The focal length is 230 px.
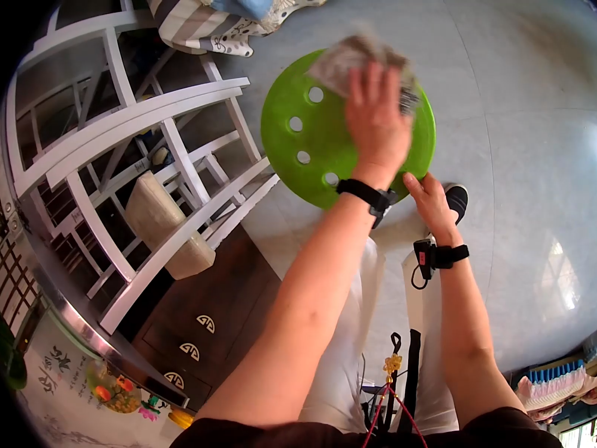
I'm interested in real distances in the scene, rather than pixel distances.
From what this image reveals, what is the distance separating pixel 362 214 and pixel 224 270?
2.434 feet

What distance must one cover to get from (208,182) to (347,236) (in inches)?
33.13

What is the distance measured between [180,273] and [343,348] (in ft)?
1.657

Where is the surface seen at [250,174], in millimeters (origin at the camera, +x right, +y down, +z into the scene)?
(-144, -145, 656)

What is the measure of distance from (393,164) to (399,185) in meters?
0.111

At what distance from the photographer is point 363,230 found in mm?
279

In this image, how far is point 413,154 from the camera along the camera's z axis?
325 mm

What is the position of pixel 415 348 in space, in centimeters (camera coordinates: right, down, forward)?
(23.4, 25.8, 37.7)

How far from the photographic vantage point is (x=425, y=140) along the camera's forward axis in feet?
1.015

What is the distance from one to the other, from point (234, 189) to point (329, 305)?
44.5 centimetres

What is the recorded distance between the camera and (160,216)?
48.1 cm

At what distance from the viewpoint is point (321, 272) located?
0.267 meters

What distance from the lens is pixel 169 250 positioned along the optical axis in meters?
0.400

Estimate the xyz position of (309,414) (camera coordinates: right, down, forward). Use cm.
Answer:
(0.8, 34.2, 31.0)

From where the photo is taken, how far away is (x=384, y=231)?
2.770ft

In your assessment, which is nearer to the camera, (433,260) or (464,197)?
(433,260)

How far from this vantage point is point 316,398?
1.069ft

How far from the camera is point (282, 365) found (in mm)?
194

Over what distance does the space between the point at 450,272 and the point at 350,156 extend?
10.08 inches
